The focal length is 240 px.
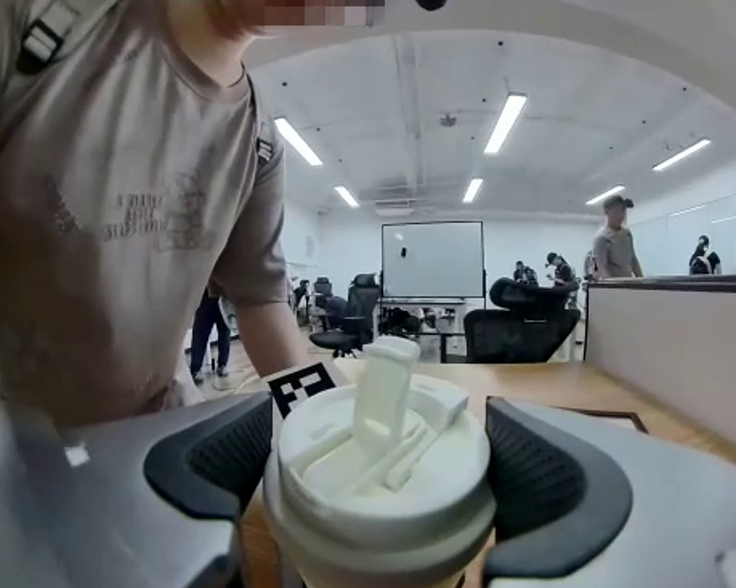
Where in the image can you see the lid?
(382, 468)

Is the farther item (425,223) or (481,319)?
(425,223)

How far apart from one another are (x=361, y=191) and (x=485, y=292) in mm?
4387

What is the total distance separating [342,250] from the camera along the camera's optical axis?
6076 millimetres

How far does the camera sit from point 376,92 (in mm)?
2565

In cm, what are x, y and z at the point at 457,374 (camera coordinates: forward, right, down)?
(62.1, 24.5, 22.2)

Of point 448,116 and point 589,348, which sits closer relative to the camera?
point 589,348

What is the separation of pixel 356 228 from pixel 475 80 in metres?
4.153

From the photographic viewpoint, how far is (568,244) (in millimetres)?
4792

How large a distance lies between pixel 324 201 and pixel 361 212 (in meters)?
1.048

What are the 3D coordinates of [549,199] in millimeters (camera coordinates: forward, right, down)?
(4892, 4537, -2353)

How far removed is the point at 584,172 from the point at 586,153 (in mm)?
924

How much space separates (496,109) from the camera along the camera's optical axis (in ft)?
9.323

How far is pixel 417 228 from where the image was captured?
9.224 feet

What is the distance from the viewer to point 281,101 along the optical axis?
2676 millimetres

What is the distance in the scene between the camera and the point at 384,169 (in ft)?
15.515

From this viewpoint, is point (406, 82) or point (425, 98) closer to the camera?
point (406, 82)

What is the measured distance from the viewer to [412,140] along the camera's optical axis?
11.829 feet
